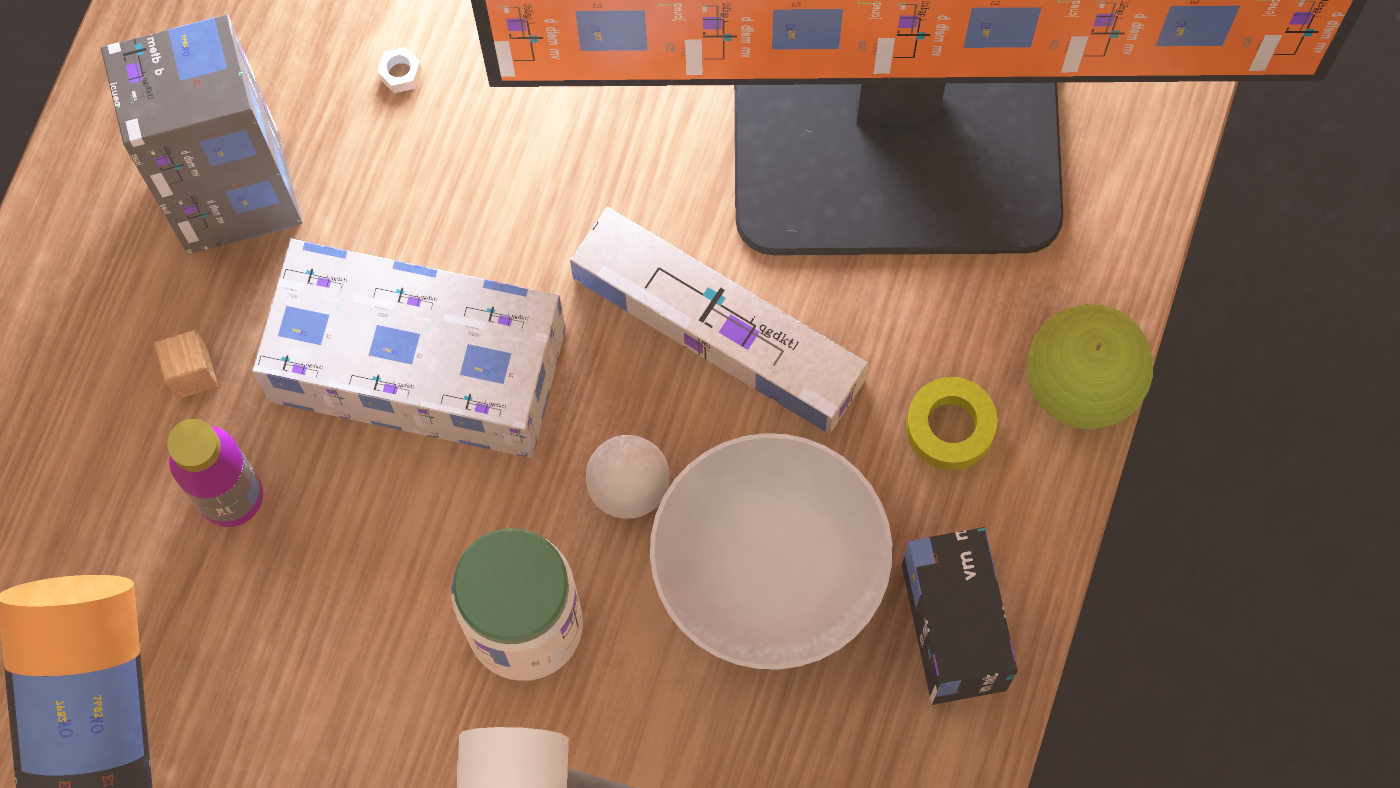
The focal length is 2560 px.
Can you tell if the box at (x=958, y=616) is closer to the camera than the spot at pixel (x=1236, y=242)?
Yep.
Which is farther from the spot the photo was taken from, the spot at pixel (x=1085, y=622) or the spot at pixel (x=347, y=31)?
The spot at pixel (x=1085, y=622).
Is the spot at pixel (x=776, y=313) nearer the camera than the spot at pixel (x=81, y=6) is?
Yep.
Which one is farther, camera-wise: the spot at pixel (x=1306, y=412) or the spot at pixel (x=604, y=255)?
The spot at pixel (x=1306, y=412).
